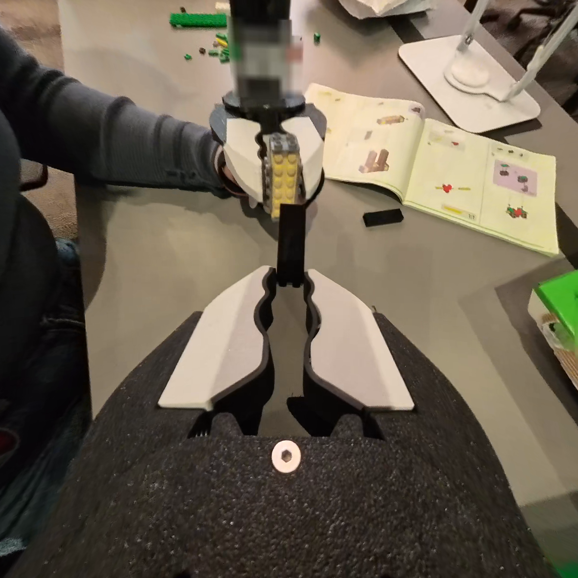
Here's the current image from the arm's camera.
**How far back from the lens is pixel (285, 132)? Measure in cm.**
Approx. 18.8 centimeters.

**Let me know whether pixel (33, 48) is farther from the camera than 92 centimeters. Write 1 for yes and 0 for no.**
1

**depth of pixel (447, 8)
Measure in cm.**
Approx. 49.5 centimeters.

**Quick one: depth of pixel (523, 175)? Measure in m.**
Approx. 0.349 meters.

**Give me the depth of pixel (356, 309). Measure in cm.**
Approx. 9.6 centimeters.

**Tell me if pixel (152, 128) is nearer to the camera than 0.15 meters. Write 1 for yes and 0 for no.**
0

